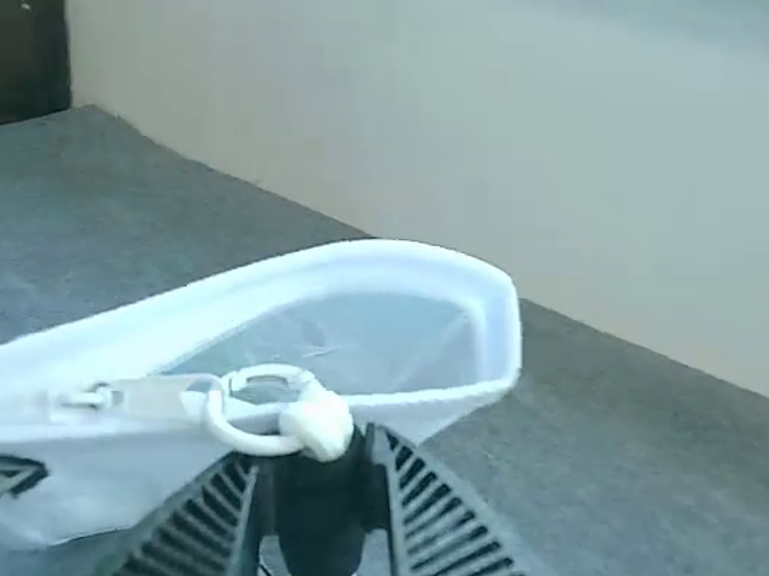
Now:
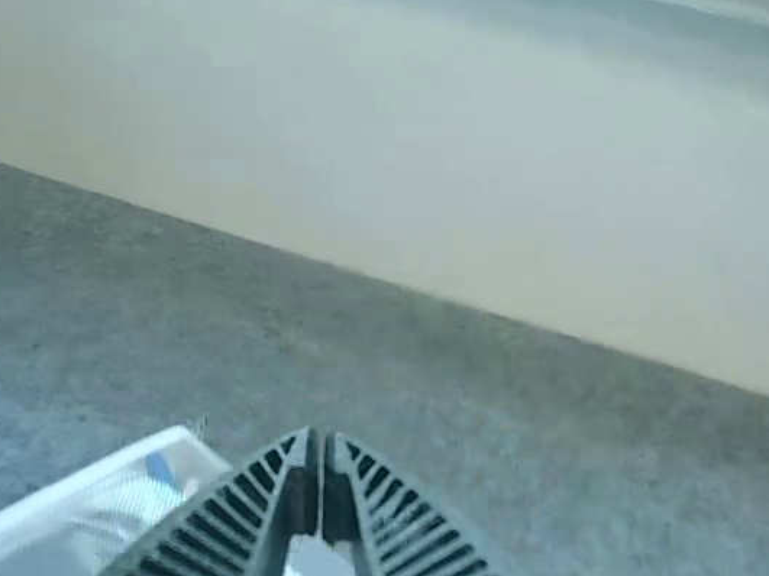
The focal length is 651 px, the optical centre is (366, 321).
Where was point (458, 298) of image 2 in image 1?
[635, 343]
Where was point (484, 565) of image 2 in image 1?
on the gripper
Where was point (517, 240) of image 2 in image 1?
[711, 284]
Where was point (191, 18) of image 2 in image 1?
[373, 46]
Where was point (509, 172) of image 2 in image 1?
[707, 208]
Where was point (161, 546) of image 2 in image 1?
on the gripper
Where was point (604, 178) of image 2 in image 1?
out of view
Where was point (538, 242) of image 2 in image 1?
[736, 287]
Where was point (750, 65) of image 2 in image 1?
out of view
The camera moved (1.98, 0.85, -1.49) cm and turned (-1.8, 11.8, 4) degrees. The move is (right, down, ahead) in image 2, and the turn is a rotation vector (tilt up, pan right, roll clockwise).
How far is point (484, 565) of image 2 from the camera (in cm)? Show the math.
Match in image 1: it moves with the camera, so can't triangulate
Estimated depth ≈ 9.1 cm
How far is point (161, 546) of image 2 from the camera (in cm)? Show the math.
Match in image 1: it moves with the camera, so can't triangulate
Estimated depth ≈ 9.5 cm
